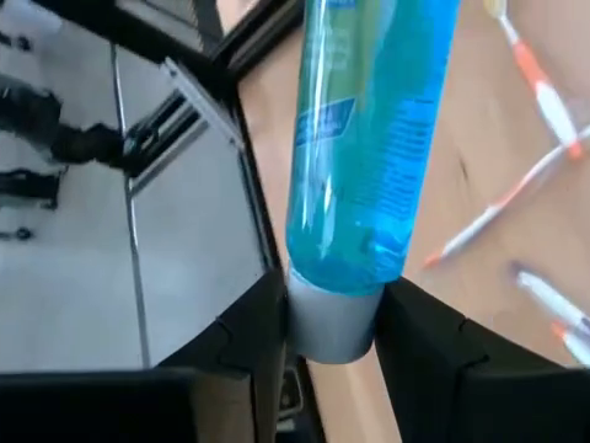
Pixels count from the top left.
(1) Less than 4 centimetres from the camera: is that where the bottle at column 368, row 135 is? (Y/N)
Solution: N
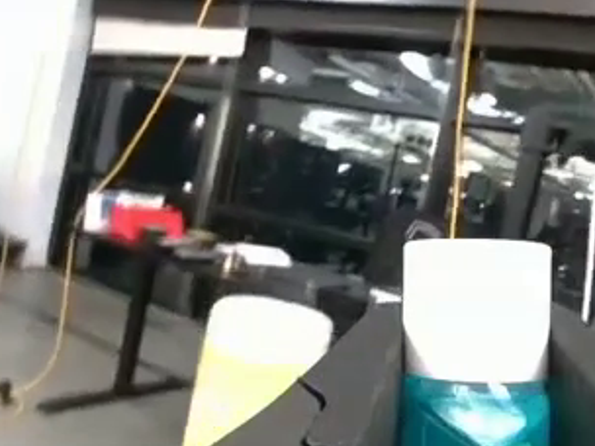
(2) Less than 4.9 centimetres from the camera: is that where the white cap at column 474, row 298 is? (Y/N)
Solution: N
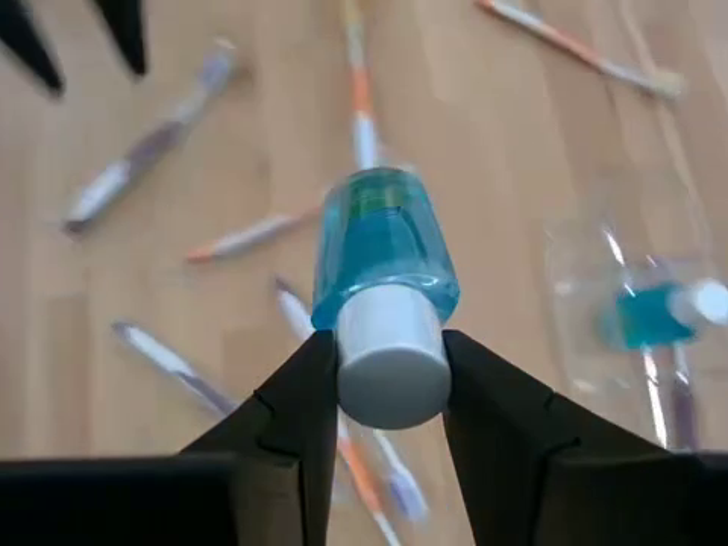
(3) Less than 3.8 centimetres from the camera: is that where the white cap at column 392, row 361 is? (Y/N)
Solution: N
